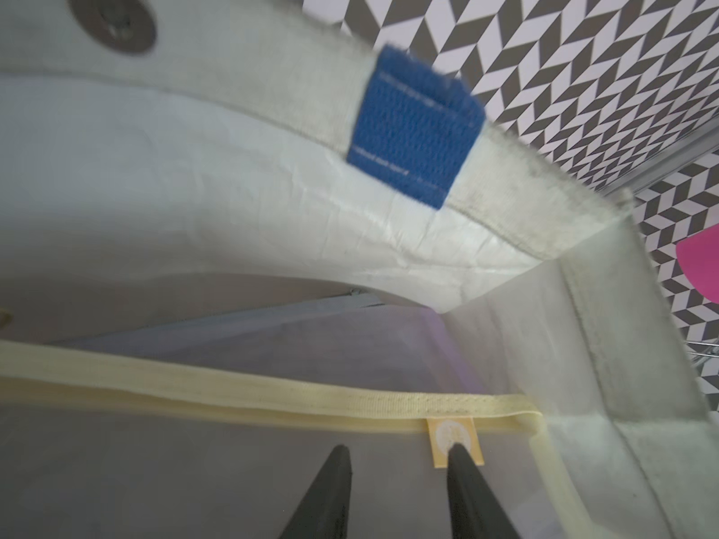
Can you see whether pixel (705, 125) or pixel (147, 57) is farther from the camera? pixel (705, 125)
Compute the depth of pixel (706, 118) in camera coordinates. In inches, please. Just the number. 15.8
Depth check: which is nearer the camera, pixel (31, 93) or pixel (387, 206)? pixel (31, 93)
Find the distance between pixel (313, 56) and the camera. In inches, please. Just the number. 3.2
